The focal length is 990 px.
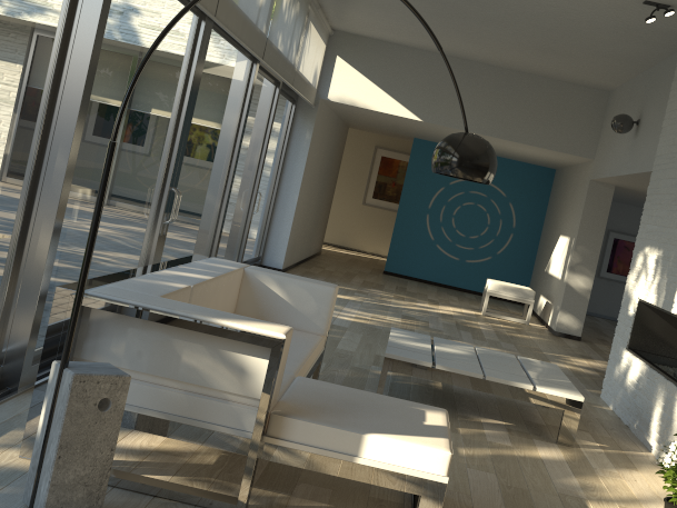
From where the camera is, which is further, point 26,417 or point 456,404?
point 456,404

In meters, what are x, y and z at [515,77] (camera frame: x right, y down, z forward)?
(2.15, -2.15, 11.81)

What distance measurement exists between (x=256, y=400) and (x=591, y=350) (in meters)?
8.20

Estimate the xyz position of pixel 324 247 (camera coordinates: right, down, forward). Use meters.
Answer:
(-0.26, -0.13, 18.65)

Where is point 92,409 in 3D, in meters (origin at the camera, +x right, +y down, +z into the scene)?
(-0.77, 0.49, 3.21)

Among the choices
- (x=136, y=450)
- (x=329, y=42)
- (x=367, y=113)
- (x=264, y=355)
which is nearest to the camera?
(x=264, y=355)

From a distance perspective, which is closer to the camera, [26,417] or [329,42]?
[26,417]

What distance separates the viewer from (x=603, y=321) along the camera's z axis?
1563 centimetres

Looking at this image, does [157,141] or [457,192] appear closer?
[157,141]

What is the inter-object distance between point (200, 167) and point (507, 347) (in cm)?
408

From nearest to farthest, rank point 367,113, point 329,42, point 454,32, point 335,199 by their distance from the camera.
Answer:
point 454,32, point 329,42, point 367,113, point 335,199

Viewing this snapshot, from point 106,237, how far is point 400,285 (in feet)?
29.8

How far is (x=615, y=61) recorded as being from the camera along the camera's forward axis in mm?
9727

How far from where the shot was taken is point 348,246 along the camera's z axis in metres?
19.4

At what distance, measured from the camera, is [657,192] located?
7.48 metres

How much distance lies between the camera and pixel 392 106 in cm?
1196

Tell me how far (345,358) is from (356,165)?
12.3 metres

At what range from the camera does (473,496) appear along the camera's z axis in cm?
442

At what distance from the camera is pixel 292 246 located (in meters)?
12.7

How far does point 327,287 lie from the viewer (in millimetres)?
5599

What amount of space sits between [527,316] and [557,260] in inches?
39.3

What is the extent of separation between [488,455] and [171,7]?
3.03 meters

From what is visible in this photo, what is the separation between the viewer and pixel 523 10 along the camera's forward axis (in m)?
8.40
